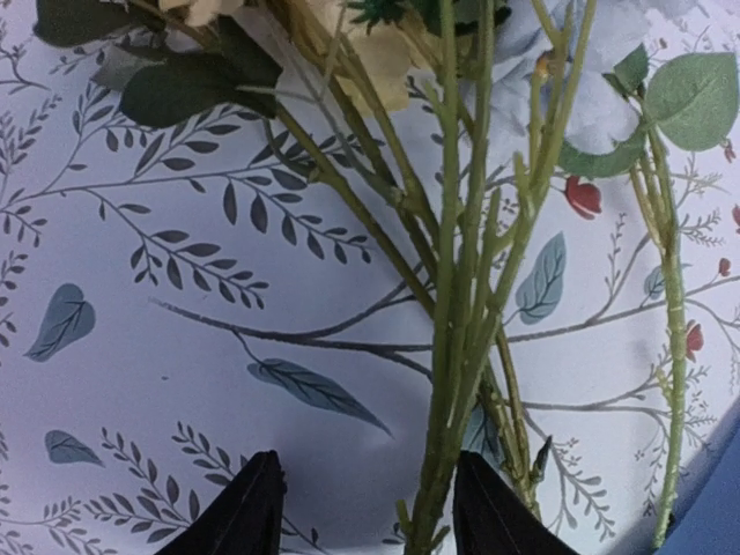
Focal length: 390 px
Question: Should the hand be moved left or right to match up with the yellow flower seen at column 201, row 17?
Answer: left

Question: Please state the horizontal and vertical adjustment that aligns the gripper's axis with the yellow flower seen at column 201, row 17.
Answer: left by 59 millimeters, up by 120 millimeters

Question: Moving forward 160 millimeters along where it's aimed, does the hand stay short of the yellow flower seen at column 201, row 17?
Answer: nope

